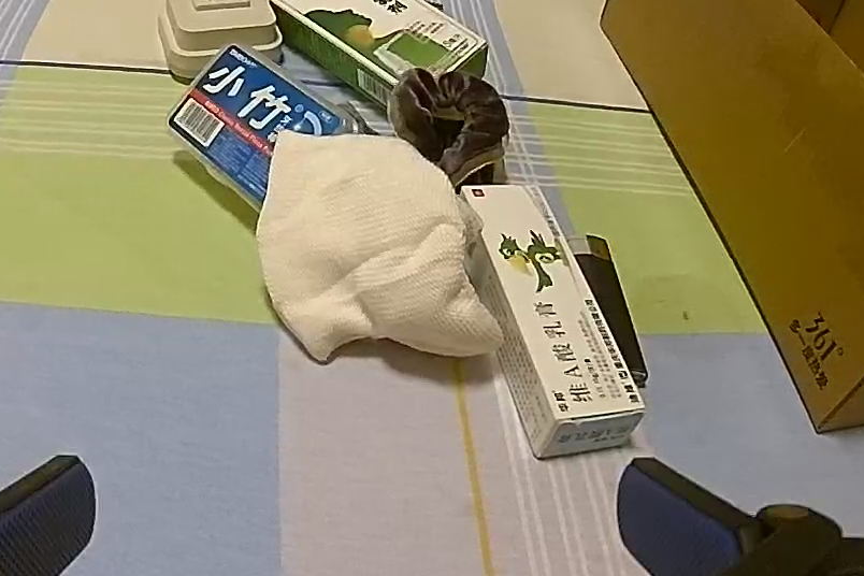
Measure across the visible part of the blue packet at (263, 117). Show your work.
Real size ≈ 5.1 cm
Edges: (218, 174), (292, 81)
Size in the image = √((292 − 218)² + (174 − 81)²) = 119 px
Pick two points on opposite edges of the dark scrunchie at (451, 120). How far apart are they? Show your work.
Real size ≈ 6.3 cm
Edges: (402, 74), (502, 161)
Size in the image = √((502 − 402)² + (161 − 74)²) = 133 px
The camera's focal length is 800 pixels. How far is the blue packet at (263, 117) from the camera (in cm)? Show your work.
Distance from the camera = focal length × real size ÷ size in the image = 800 × 5.1 ÷ 119 = 34.3 cm
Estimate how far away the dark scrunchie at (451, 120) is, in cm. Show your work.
Distance from the camera = focal length × real size ÷ size in the image = 800 × 6.3 ÷ 133 = 37.9 cm
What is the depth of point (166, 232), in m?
0.338
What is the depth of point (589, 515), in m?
0.274
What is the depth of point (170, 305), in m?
0.312
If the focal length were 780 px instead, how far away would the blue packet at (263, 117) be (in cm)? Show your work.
Distance from the camera = focal length × real size ÷ size in the image = 780 × 5.1 ÷ 119 = 33.4 cm
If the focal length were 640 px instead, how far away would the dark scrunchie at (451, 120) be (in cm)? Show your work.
Distance from the camera = focal length × real size ÷ size in the image = 640 × 6.3 ÷ 133 = 30.3 cm
